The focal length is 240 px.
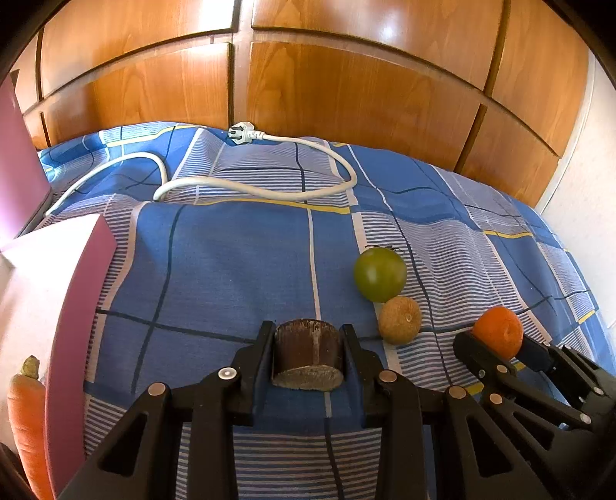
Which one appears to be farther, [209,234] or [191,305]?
[209,234]

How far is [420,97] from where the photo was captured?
24.5 cm

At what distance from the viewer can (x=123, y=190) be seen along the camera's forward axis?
0.530ft

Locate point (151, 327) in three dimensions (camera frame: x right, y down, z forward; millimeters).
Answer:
(-83, 32, 105)

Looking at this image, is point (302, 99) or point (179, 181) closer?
point (179, 181)

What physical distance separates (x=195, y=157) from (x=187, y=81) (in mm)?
128

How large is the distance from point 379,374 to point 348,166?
0.219m

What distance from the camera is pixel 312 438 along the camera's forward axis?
0.085 m

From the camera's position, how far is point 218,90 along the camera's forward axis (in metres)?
0.225

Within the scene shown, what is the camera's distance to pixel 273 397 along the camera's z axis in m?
0.096

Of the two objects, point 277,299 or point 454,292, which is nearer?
point 277,299

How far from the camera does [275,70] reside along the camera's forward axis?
21.6 cm

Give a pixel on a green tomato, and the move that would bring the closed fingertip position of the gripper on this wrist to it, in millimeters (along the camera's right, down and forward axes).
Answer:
(380,273), offset (41, -31, -5)

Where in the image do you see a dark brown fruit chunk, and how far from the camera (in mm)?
(308, 360), 88 mm

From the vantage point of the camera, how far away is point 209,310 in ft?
0.383

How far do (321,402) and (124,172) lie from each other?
294 millimetres

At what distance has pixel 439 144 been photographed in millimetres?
304

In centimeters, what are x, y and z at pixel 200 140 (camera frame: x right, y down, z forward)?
(-12.1, -14.7, 22.5)

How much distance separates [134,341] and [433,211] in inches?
10.40
